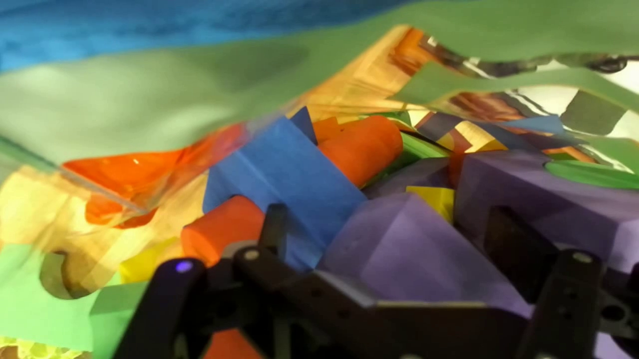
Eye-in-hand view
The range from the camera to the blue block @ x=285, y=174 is 17.3 centimetres.
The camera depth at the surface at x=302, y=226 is 16.6 centimetres.
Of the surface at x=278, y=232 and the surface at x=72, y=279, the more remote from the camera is the surface at x=72, y=279.
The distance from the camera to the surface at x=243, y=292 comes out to 11.0 centimetres.
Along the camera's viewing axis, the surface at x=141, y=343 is 8.0 centimetres out.
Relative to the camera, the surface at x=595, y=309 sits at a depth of 8.6 centimetres.
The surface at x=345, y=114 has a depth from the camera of 34.2 centimetres.
